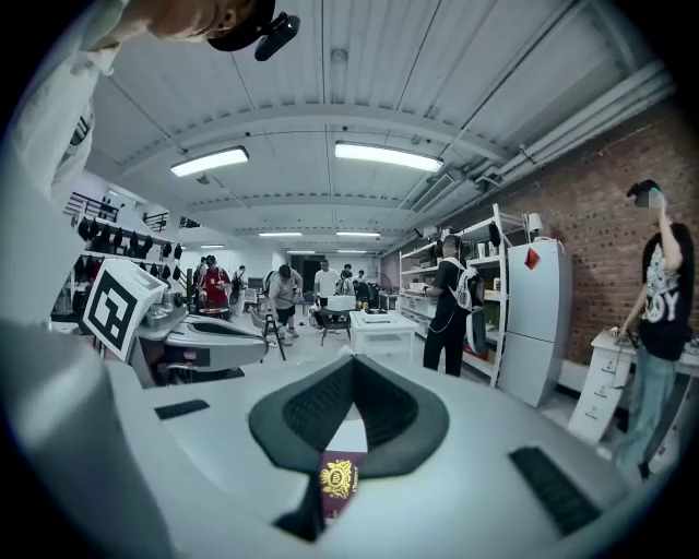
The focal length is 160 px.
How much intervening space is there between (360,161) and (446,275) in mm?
1947

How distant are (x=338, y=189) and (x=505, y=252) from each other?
2.816m

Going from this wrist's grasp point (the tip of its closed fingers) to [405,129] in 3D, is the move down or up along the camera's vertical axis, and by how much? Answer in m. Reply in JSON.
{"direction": "up", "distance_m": 1.527}

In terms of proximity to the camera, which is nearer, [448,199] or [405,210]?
[448,199]

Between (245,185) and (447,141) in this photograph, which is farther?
(245,185)

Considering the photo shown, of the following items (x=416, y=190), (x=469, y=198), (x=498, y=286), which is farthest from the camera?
(x=416, y=190)

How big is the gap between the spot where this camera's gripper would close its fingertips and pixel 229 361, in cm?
13.6

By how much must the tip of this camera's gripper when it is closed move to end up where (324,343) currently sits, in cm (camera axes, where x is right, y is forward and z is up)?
(-58.0, 287.9, -126.3)

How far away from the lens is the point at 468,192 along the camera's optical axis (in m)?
2.139

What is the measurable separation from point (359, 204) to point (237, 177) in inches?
91.89

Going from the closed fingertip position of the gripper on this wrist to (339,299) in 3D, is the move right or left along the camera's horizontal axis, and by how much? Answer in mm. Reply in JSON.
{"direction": "left", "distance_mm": 291}

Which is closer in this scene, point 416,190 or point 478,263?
point 478,263

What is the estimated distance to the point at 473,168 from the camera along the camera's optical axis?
5.967 feet

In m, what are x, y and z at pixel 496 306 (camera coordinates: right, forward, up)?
(1.702, 1.618, -0.383)

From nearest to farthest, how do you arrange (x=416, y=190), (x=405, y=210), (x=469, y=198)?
(x=469, y=198) → (x=416, y=190) → (x=405, y=210)

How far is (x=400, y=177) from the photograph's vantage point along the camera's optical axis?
8.108ft

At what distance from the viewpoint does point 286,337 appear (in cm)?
301.1

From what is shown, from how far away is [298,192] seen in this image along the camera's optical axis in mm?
2973

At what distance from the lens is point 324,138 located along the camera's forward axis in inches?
65.47

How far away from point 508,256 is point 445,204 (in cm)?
173.7

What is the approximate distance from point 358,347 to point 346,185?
8.715 feet

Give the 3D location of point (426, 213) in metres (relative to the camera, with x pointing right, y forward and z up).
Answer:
(1.455, 3.121, 1.260)

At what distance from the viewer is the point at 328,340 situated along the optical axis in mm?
3143

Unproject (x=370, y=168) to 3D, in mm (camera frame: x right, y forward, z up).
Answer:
(233, 2285, 1641)

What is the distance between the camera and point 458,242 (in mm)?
1558

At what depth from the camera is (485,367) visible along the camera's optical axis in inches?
58.71

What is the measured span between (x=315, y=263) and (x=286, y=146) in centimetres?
368.6
